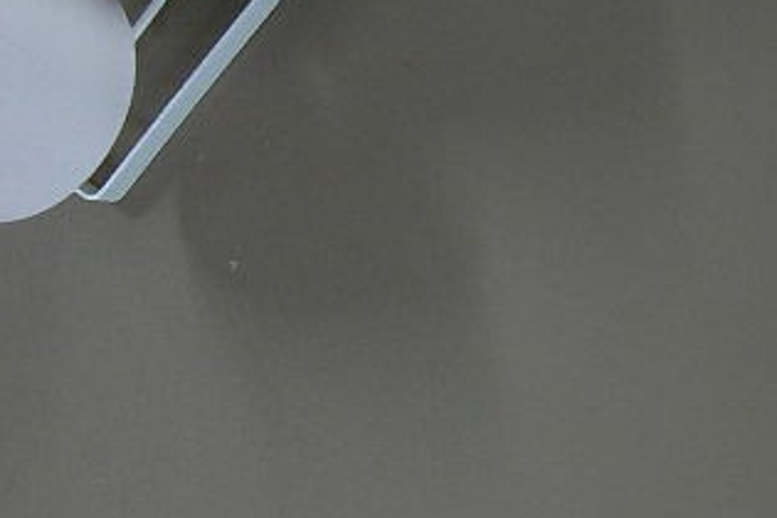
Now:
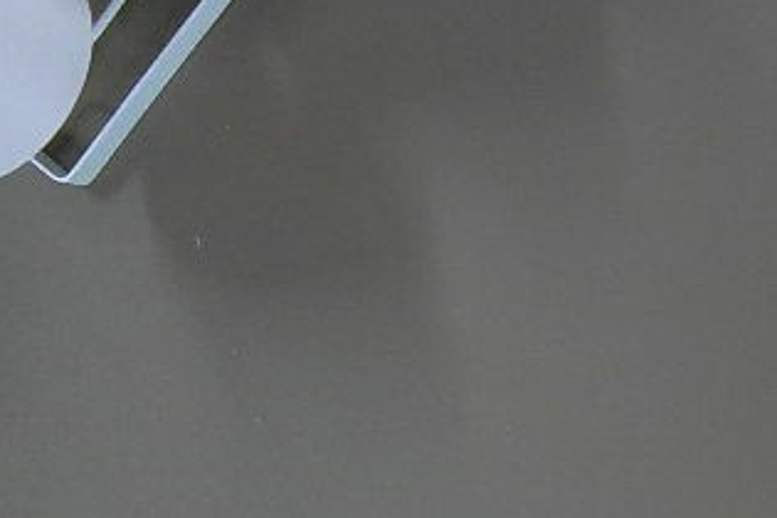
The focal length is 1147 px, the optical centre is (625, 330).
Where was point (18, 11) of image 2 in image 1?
[59, 42]
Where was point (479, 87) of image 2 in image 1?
[535, 111]
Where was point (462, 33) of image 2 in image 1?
[518, 52]
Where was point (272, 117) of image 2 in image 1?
[314, 134]
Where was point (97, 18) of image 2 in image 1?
[136, 21]
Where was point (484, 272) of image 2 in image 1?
[535, 306]
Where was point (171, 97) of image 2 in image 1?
[207, 109]
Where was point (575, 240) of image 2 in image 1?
[632, 275]
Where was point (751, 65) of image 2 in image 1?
out of view
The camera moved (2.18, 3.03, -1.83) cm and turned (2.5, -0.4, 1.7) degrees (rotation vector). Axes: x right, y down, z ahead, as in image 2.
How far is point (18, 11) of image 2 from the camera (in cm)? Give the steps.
In image 1: (59, 42)
Lens distortion: small
With the camera's turn undone = (59, 42) rotated by (-2.5, 0.4, -1.7) degrees = (67, 112)
Shift in y = 112 - 11 = 101 px
Pixels from centre = 112 - 330 = -218 px
Depth = (focal length * move down - pixels from centre * move ahead) / shift = (1147 * 3.03 - (-218) * (-1.83)) / 101 = (3475.41 - 398.94) / 101 = 3076.47 / 101 = 30.5 cm
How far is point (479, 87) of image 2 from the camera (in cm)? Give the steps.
In image 1: (535, 111)
Lens distortion: small
With the camera's turn undone = (535, 111) rotated by (-2.5, 0.4, -1.7) degrees = (538, 165)
Shift in y = 165 - 87 = 78 px
Pixels from centre = 165 - 330 = -165 px
Depth = (focal length * move down - pixels from centre * move ahead) / shift = (1147 * 3.03 - (-165) * (-1.83)) / 78 = (3475.41 - 301.95) / 78 = 3173.46 / 78 = 40.7 cm
